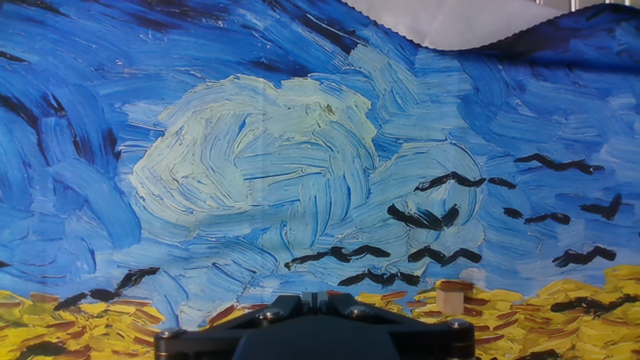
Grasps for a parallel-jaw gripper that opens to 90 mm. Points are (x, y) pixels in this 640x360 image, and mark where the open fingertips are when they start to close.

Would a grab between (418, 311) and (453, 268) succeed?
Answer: No

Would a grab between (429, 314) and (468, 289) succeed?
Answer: Yes

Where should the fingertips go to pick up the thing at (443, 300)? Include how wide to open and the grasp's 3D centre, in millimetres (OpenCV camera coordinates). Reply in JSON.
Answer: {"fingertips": [[427, 302], [468, 300]], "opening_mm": 41, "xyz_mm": [120, 121, 436]}

